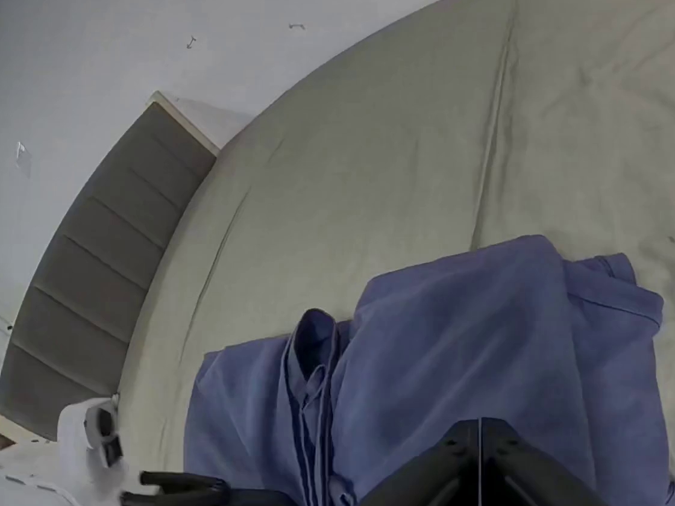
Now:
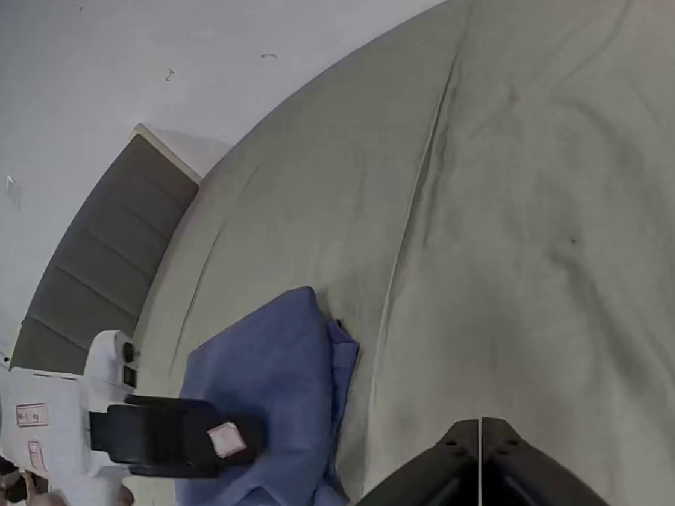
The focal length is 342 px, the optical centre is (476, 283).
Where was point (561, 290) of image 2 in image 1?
[663, 290]
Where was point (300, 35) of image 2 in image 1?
[332, 5]
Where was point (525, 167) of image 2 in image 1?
[609, 154]
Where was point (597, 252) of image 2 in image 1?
out of view
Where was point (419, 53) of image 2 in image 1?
[465, 28]
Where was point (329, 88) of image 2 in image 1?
[363, 60]
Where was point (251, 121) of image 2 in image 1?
[275, 91]
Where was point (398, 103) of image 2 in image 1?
[449, 76]
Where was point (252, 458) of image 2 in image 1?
moved
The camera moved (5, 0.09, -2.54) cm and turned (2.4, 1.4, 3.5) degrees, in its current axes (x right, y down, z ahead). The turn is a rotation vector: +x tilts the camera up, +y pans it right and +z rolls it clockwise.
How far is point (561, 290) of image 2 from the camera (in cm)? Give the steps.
Same point in image 1: (663, 290)
Lens distortion: too large to triangulate
Depth by eye ≈ 20.2 cm
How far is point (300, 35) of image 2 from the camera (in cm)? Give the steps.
Same point in image 1: (332, 5)
Lens distortion: too large to triangulate
Depth by eye ≈ 78.4 cm
